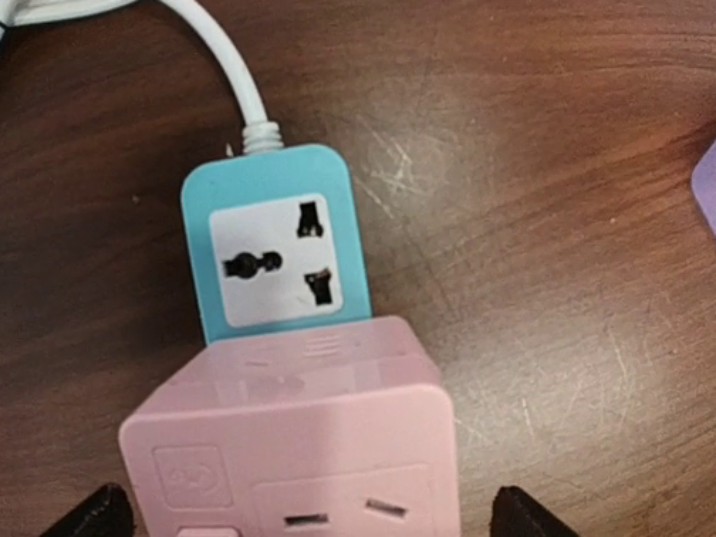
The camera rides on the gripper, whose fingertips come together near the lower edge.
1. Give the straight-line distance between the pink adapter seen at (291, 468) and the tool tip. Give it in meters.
0.027 meters.
